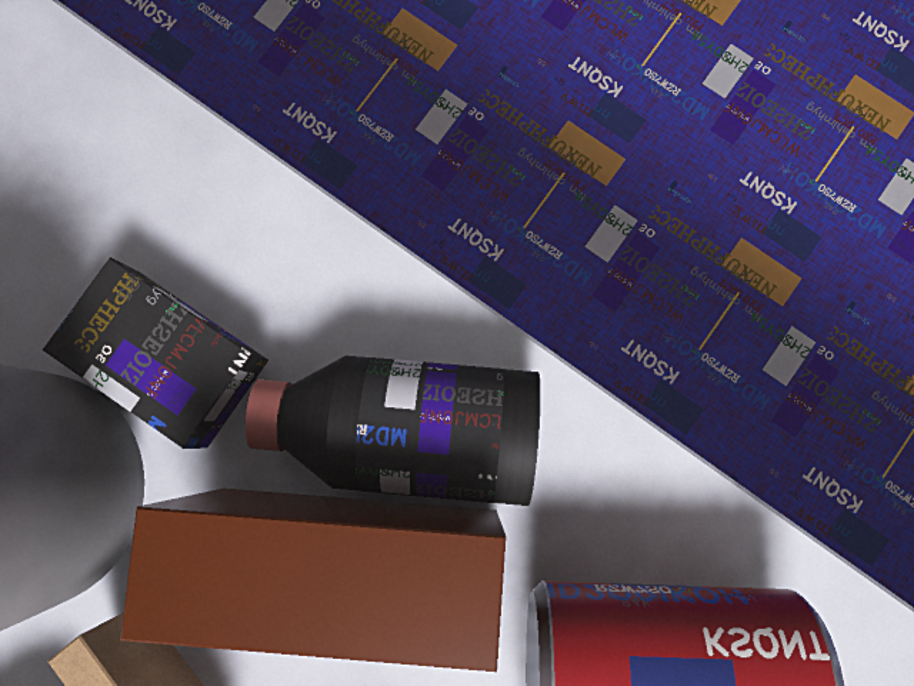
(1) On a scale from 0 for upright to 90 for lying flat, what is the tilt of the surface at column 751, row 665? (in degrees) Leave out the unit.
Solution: 64
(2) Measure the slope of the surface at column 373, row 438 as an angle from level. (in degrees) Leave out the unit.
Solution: 11
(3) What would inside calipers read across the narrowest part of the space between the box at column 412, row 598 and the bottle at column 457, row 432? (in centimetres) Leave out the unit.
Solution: 0.5
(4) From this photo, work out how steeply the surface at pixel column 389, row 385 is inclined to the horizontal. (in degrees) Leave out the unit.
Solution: 34
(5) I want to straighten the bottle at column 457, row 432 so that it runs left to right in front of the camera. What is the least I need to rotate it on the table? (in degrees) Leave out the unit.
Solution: 5
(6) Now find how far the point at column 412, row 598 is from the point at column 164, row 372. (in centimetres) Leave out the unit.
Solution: 15.2
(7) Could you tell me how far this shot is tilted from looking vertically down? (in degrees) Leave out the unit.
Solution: 7
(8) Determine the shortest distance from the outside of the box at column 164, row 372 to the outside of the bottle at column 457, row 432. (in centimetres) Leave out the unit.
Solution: 0.9
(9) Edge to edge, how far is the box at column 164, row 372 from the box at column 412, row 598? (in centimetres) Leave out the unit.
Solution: 2.0
